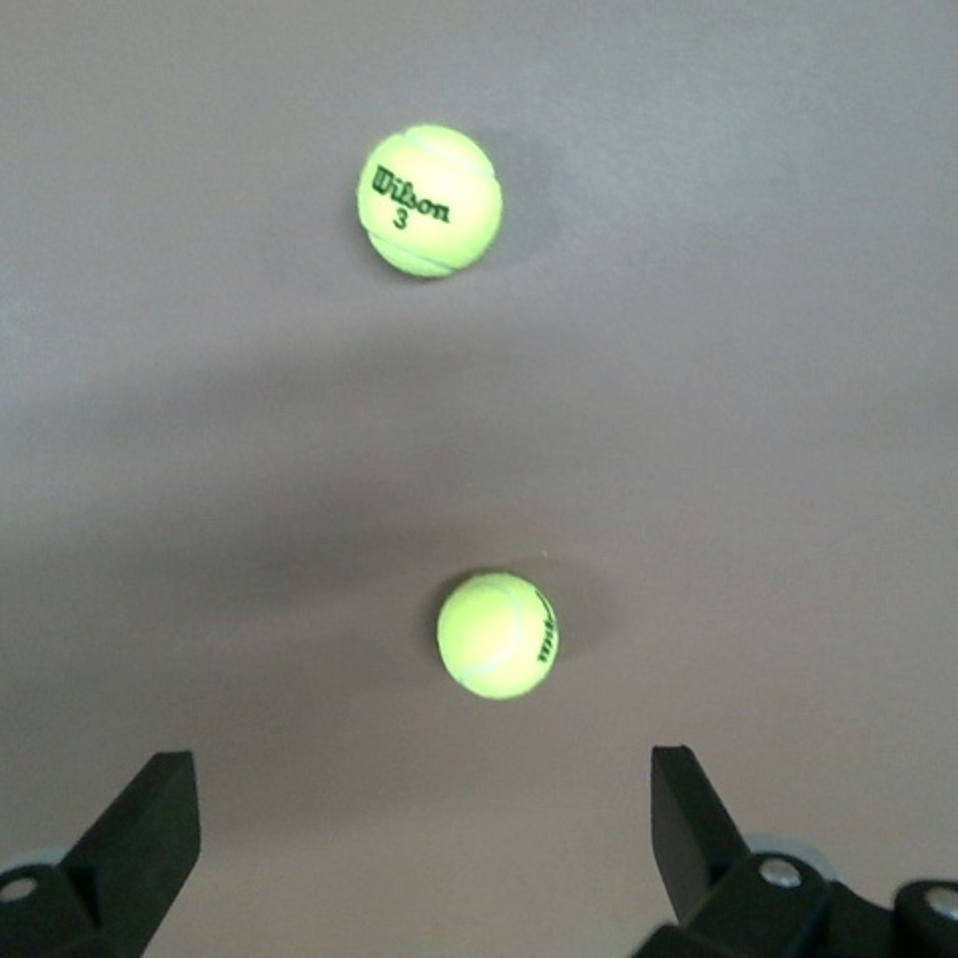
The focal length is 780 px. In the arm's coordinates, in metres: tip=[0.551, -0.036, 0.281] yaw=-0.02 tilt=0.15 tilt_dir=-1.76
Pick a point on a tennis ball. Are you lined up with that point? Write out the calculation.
Tennis ball: pixel (428, 194)
Going straight down, the gripper lands at: (463, 455)
Offset right in the picture: about -0.012 m
Offset up in the picture: about 0.135 m
Picture right, in the arm's axes = (cos(yaw), sin(yaw)) = (cos(-0.02), sin(-0.02)) = (1.000, -0.020)
Picture up, in the arm's axes = (-sin(yaw), cos(yaw)) = (0.020, 1.000)
Move = offset right * picture right + offset up * picture up = -0.012 * (1.000, -0.020) + 0.135 * (0.020, 1.000) = (-0.009, 0.135) m
New position = tip + move = (0.551, -0.036) + (-0.009, 0.135) = (0.542, 0.099) m
Distance to move = sqrt((-0.009)^2 + 0.135^2) = 0.135 m
Lined up (within 0.02 m)? 0.135 >= 0.02, so no
